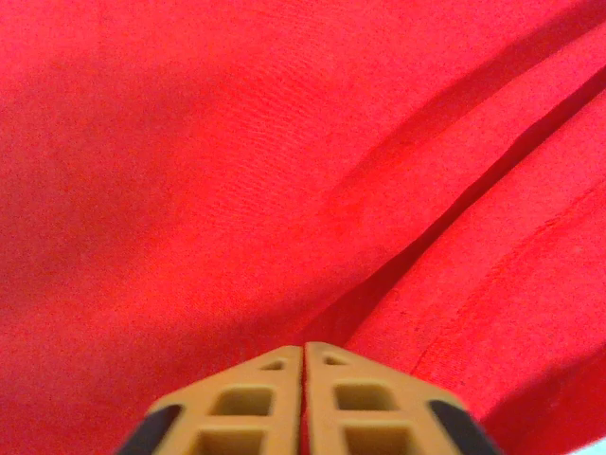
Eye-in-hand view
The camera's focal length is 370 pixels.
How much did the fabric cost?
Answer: The photo doesn't show what it cost, so I can't tell.
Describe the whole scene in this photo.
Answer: Red fabric fills nearly the whole view, with soft folds running diagonally on the right side. At the bottom centre, two yellowish-tan gripper fingers with rectangular openings sit close together. A small pale patch shows in the bottom right corner.
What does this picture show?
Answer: It shows a close view of wrinkled red cloth with the tips of a robot gripper in front of it.
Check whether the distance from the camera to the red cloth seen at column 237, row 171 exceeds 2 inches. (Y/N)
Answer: Y
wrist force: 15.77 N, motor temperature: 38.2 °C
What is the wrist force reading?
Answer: 15.77 N
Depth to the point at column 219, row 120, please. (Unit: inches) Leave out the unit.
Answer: 5.0
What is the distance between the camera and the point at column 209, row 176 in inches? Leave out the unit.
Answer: 4.9
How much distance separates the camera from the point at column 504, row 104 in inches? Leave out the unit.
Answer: 4.8
